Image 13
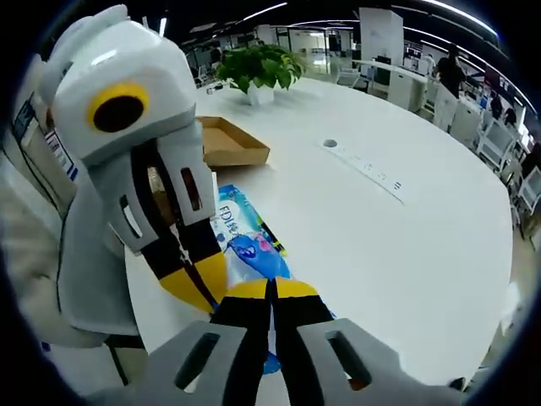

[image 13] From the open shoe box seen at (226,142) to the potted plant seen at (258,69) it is 14.3 inches.
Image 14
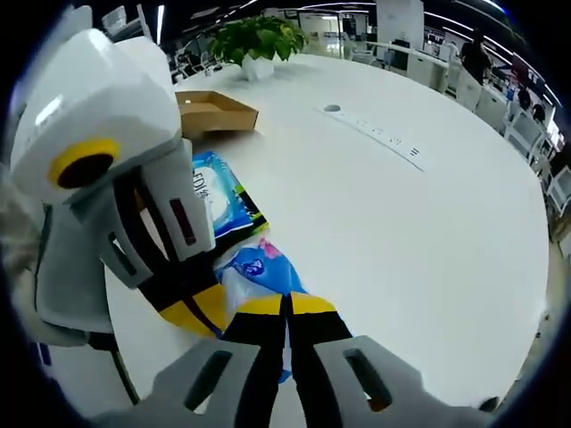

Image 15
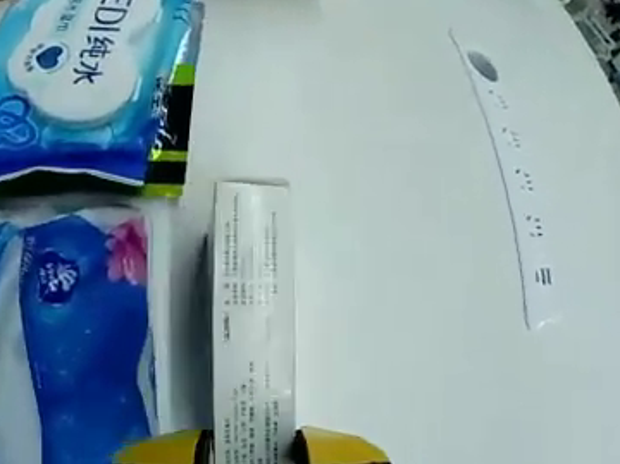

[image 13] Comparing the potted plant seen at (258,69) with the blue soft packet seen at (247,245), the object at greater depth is the potted plant.
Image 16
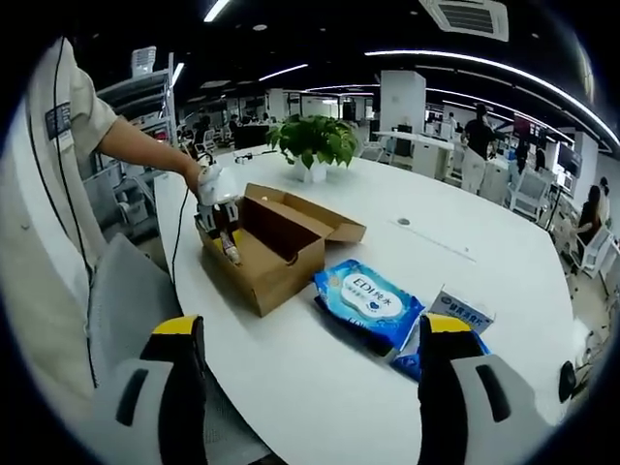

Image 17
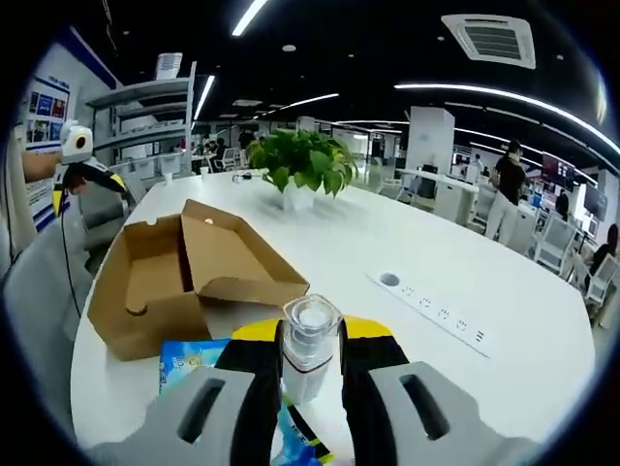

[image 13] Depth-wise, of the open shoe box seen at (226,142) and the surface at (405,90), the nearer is the open shoe box seen at (226,142).
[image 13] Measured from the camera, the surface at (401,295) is 7.4 inches away.
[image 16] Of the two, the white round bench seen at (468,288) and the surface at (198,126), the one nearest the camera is the white round bench seen at (468,288).
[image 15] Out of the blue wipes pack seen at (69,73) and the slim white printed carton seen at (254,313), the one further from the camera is the blue wipes pack.
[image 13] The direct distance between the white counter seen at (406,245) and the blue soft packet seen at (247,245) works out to 10.9 inches.
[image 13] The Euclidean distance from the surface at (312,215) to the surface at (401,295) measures 8.4 inches.
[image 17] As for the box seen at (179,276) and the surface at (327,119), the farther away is the surface at (327,119).
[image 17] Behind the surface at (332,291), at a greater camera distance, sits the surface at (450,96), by 105.5 inches.
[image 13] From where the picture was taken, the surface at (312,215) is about 12.2 inches away.
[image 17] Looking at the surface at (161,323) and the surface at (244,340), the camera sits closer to the surface at (244,340).
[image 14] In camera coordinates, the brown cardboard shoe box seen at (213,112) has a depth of 10.2 inches.
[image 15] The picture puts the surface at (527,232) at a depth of 10.4 inches.
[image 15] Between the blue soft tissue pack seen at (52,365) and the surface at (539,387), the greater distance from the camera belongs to the surface at (539,387).
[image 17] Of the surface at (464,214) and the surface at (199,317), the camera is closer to the surface at (199,317).
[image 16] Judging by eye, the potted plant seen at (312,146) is 29.0 inches from the camera.
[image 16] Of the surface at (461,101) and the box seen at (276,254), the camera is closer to the box seen at (276,254).
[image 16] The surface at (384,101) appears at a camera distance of 179.1 inches.
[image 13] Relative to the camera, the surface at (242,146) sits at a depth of 18.2 inches.
